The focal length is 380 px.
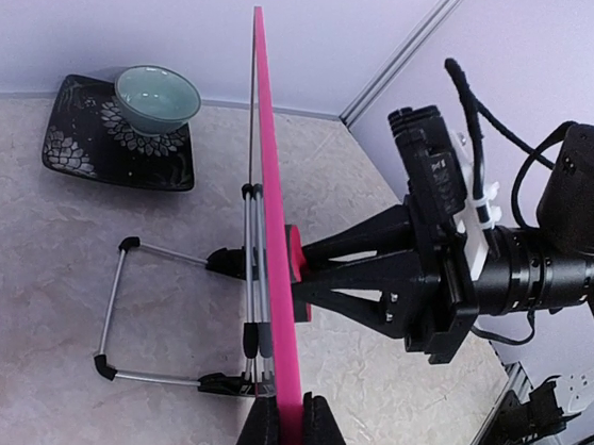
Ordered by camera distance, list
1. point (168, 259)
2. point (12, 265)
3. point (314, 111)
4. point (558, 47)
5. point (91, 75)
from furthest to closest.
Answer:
point (314, 111)
point (558, 47)
point (91, 75)
point (168, 259)
point (12, 265)

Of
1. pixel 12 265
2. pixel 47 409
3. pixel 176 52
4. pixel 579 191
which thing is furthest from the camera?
pixel 176 52

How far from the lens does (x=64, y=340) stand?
28.0 cm

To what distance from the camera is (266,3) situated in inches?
21.14

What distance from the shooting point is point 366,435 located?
15.62 inches

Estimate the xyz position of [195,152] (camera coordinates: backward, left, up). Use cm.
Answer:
(-52.8, 14.7, 10.2)

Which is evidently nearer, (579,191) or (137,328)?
(579,191)

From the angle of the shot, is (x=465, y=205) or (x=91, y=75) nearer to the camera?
(x=465, y=205)

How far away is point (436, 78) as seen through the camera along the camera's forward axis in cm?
78.3

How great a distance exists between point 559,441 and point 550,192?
2.693 feet

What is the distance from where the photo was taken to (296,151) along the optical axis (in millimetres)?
685

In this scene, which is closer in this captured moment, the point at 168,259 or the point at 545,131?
the point at 168,259

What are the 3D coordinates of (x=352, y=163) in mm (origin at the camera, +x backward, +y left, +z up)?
(-786, -119, 125)

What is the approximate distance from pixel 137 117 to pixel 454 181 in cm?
38.5

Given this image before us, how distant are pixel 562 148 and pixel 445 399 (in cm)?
47.0

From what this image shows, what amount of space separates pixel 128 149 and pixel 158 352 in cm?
26.4

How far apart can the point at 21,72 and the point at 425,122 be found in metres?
0.527

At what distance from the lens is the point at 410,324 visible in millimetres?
214

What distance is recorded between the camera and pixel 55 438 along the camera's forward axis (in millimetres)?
225

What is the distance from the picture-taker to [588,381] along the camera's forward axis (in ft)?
1.326

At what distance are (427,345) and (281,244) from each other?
12.8 centimetres

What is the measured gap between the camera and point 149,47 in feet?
1.616

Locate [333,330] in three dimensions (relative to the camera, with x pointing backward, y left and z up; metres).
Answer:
(-0.473, -0.048, -0.140)
